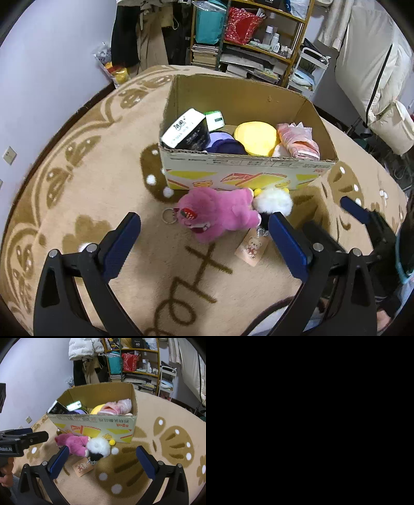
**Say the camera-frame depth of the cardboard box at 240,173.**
19.3 cm

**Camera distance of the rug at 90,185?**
22.3 cm

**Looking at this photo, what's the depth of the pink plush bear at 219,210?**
19.6 cm

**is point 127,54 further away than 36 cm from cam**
Yep

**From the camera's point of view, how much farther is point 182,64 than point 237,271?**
82.1 cm

